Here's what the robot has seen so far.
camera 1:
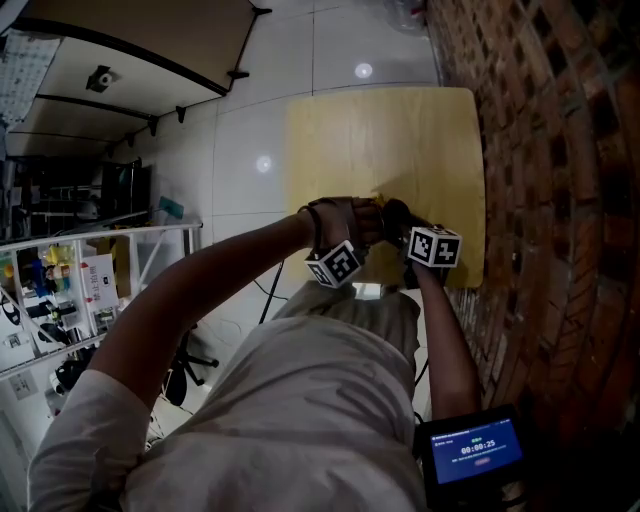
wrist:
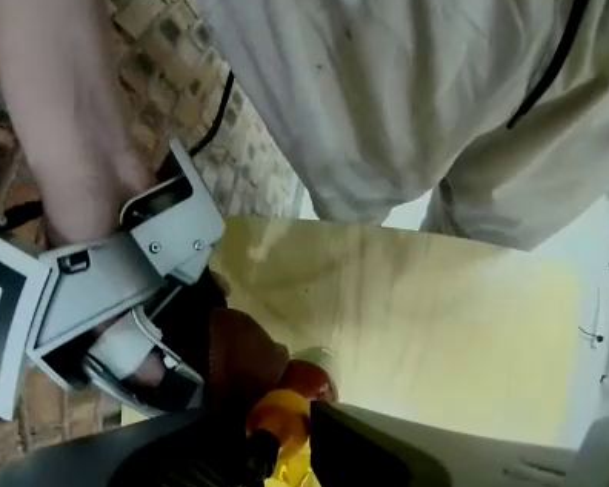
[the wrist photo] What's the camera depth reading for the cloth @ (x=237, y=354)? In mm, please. Approx. 120 mm
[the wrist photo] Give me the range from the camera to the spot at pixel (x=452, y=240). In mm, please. Approx. 244 mm
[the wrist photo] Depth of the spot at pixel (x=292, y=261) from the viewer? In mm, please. Approx. 273 mm
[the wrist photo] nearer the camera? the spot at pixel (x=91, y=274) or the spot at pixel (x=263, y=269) The spot at pixel (x=91, y=274)
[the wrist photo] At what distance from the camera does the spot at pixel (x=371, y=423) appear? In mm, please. Approx. 52 mm
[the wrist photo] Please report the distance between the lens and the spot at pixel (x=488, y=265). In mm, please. Approx. 228 mm
